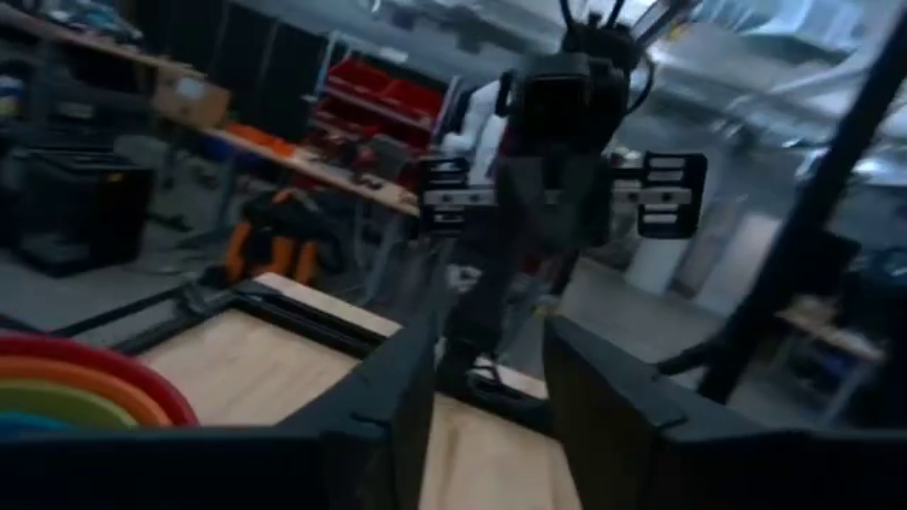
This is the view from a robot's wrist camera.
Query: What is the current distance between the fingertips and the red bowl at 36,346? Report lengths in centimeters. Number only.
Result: 40.5
